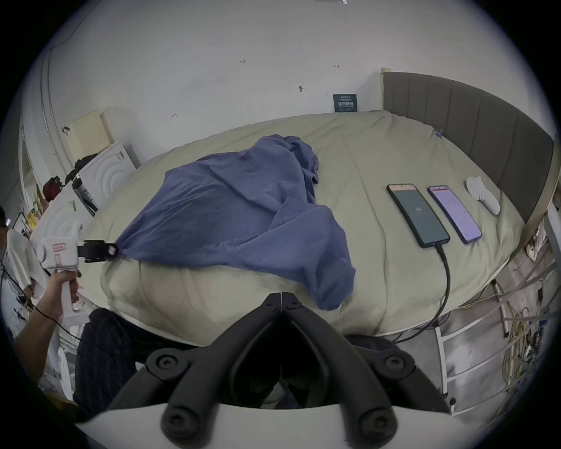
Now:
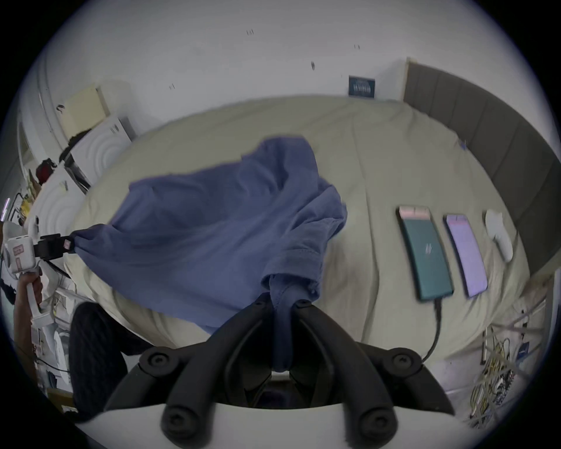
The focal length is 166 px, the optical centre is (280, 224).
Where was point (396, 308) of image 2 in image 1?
[404, 252]
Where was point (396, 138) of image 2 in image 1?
[379, 139]
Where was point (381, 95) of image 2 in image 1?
[363, 108]
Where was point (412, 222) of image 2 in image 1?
[400, 192]
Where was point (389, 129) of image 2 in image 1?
[372, 133]
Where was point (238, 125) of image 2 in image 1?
[244, 144]
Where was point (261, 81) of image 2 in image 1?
[256, 107]
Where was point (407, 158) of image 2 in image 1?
[390, 152]
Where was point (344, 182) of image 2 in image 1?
[342, 174]
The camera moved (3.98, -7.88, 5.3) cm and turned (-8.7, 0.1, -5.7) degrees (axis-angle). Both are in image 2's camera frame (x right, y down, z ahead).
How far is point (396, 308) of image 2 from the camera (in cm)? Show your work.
Same point in image 1: (404, 252)
Lens distortion: too large to triangulate
Estimated depth ≈ 16.5 cm
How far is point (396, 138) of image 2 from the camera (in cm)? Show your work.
Same point in image 1: (379, 139)
Lens distortion: too large to triangulate
Estimated depth ≈ 36.5 cm
